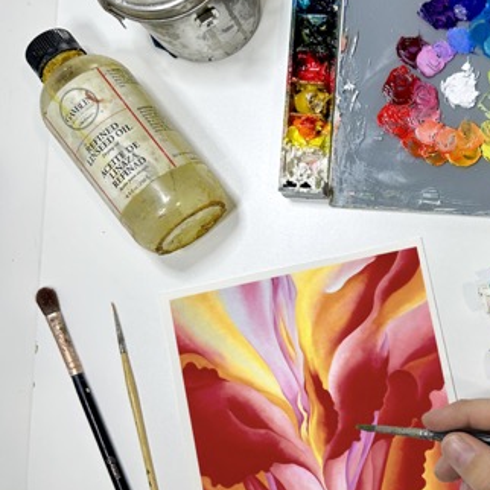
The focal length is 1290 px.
how long the glass bottle of painting medium near 125,145 in real life
(Unit: meters)
0.136 meters
Looking at this photo, what's the depth of the glass bottle of painting medium near 125,145? (Unit: meters)
0.678 meters
What is the direct line distance between the paintbrush near 96,426 and the glass bottle of painting medium near 125,145? (Unit: meters)
0.158 meters
The glass bottle of painting medium near 125,145 width? (Unit: meters)
0.051 meters
